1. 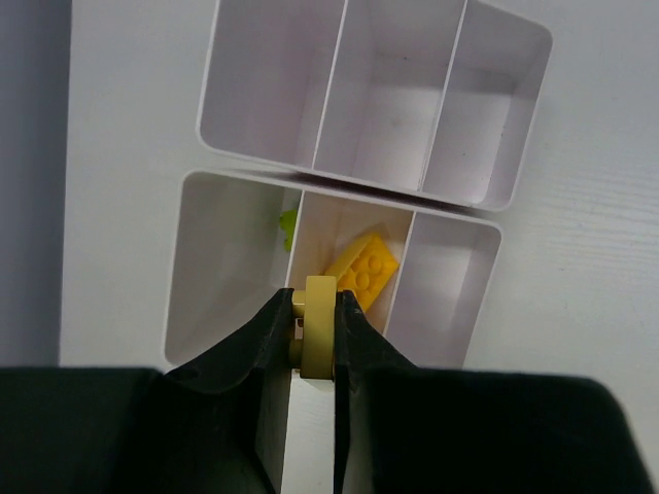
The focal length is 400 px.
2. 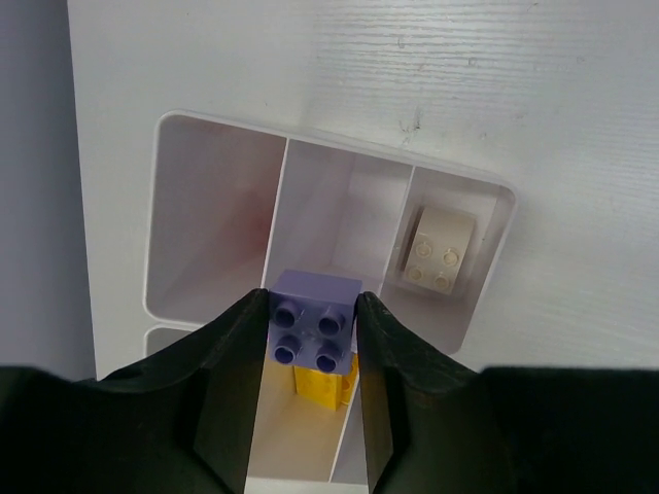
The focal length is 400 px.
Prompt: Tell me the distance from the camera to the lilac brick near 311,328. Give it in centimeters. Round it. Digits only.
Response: 14

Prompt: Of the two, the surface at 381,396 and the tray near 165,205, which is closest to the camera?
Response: surface at 381,396

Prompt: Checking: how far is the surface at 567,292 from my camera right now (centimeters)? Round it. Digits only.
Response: 25

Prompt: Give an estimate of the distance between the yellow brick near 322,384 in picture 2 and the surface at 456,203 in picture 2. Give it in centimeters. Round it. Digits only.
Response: 15

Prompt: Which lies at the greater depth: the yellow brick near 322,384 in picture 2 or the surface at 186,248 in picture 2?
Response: yellow brick near 322,384 in picture 2

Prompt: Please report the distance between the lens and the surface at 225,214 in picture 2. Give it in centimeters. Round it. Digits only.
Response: 22

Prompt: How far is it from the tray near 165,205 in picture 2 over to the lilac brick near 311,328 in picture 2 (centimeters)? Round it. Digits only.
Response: 9

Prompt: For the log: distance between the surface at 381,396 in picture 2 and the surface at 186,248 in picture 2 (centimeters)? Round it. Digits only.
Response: 14

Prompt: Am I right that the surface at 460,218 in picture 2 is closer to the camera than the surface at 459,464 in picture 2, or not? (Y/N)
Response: N.

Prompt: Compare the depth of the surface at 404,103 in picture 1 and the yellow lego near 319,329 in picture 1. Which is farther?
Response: surface at 404,103 in picture 1

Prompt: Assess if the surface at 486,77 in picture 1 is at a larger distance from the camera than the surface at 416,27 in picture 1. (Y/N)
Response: Y.

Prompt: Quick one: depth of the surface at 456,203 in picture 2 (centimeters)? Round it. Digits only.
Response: 25

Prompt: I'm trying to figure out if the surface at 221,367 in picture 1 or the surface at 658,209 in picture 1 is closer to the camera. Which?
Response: surface at 221,367 in picture 1

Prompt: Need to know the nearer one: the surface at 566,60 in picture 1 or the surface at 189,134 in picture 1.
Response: surface at 566,60 in picture 1

